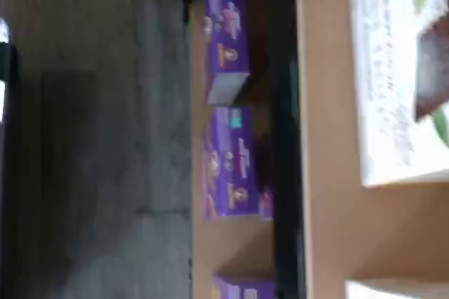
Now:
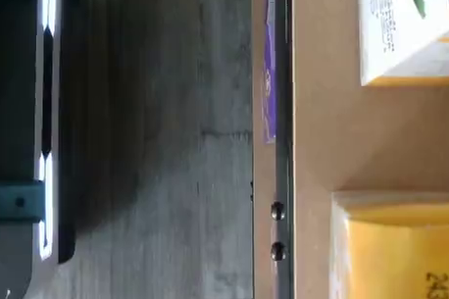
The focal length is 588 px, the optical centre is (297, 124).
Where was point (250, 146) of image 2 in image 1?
[188, 223]
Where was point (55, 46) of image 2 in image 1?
[1, 134]
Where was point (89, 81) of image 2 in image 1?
[20, 163]
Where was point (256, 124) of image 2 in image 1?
[195, 202]
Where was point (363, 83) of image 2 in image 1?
[366, 184]
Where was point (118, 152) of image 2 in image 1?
[48, 235]
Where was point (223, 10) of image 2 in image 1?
[159, 90]
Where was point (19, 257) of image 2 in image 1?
out of view
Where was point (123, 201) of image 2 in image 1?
[53, 287]
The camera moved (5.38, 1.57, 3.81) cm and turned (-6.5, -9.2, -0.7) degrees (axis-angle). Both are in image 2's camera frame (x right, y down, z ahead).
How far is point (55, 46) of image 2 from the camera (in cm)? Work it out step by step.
In image 1: (1, 134)
Lens distortion: small
Without the rotation = (1, 134) rotated by (6.5, 9.2, 0.7) degrees = (111, 66)
Parallax in x = 111 - 55 = 56 px
Pixels from centre = 111 - 297 = -186 px
Depth = (focal length * move right - pixels from centre * move ahead) / parallax = (588 * 5.38 - (-186) * 3.81) / 56 = (3163.44 - (-708.66)) / 56 = 3872.1 / 56 = 69.1 cm
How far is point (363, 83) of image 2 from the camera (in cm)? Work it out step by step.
In image 1: (366, 184)
Lens distortion: small
Without the rotation = (366, 184) rotated by (6.5, 9.2, 0.7) degrees = (464, 119)
Parallax in x = 464 - 363 = 101 px
Pixels from centre = 464 - 297 = 167 px
Depth = (focal length * move right - pixels from centre * move ahead) / parallax = (588 * 5.38 - 167 * 3.81) / 101 = (3163.44 - 636.27) / 101 = 2527.17 / 101 = 25.0 cm
